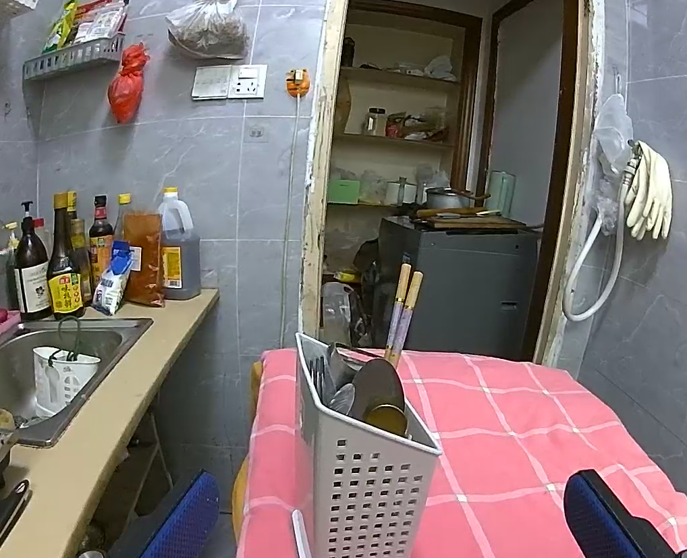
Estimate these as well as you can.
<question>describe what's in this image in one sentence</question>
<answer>A kitchen with grey tiled walls, a sink and bottles on a counter to the left, a utensil holder on a cloth-covered table in front, and a doorway to a room with shelves behind.</answer>
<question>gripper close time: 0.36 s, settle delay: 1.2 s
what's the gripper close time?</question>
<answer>0.36 s</answer>
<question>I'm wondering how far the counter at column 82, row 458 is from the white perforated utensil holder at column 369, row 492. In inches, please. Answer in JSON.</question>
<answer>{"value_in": 13.4}</answer>
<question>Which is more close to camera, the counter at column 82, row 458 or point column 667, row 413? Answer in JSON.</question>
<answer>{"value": "counter at column 82, row 458"}</answer>
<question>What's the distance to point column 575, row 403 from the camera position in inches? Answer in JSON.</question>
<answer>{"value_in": 20.6}</answer>
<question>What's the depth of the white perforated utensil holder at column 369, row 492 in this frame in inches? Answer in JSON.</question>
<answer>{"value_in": 8.5}</answer>
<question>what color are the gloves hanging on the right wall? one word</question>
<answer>White</answer>
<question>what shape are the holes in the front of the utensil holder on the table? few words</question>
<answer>Small rounded squares</answer>
